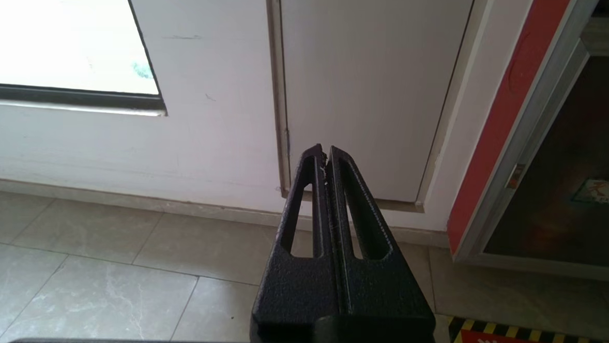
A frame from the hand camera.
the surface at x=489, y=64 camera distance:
919 mm
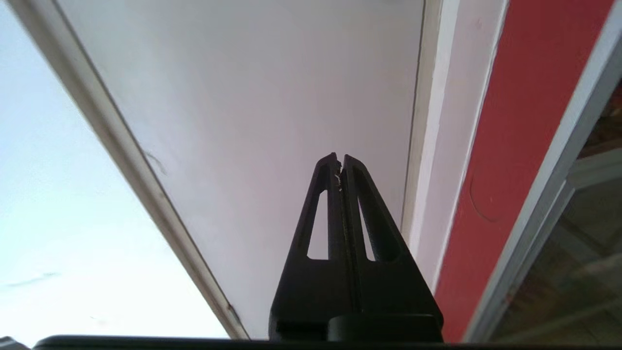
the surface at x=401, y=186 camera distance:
750 mm
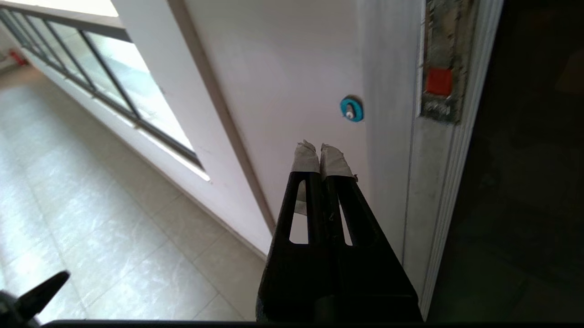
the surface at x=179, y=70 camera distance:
849 mm
